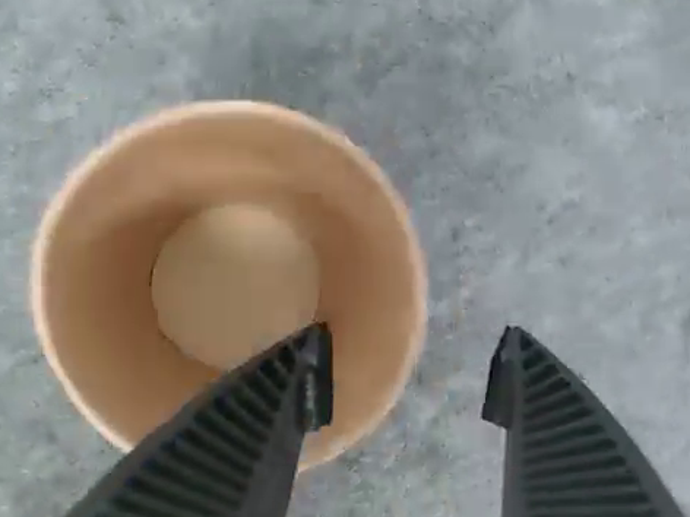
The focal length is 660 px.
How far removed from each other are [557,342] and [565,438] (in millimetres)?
127

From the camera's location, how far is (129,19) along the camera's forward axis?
0.206 meters

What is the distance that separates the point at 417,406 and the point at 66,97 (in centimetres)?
14.4

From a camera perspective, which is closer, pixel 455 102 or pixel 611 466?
pixel 611 466

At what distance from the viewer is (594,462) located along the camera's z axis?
0.094 meters

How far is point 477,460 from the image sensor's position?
0.215 metres

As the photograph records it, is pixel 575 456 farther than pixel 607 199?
No

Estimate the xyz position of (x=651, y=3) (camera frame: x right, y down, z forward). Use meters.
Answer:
(0.108, -0.090, 0.229)

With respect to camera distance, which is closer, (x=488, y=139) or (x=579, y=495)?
(x=579, y=495)

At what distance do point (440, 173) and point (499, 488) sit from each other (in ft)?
0.339

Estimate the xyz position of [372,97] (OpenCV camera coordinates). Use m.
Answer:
(0.009, -0.053, 0.215)

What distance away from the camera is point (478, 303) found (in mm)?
217

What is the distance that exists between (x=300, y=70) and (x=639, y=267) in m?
0.132

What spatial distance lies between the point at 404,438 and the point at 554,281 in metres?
0.072

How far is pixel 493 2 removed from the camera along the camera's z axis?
0.728 feet

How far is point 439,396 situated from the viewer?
0.701 ft

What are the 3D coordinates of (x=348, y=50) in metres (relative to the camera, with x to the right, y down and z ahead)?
(0.001, -0.068, 0.215)

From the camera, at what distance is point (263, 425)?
0.103m

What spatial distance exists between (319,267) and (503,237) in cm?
6.2

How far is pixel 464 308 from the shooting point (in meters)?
0.216

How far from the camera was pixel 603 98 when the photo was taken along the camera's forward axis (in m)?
0.225
